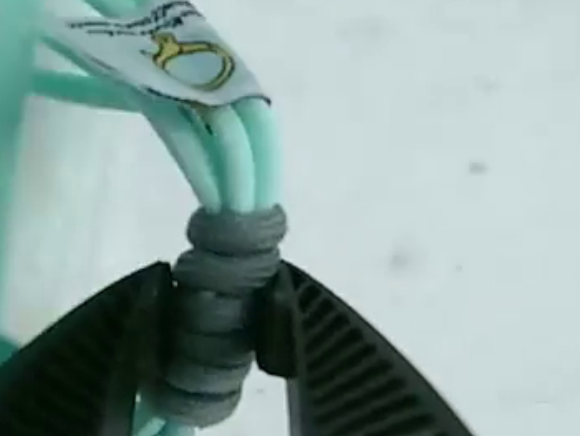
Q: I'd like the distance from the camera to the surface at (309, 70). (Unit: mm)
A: The depth is 181 mm.
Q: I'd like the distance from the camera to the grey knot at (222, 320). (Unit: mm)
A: The depth is 131 mm.
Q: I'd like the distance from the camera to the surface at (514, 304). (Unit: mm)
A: The depth is 221 mm.
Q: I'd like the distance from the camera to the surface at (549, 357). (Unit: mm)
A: The depth is 230 mm.
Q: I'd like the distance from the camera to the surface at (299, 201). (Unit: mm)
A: The depth is 188 mm.
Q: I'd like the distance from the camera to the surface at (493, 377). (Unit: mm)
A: The depth is 223 mm.
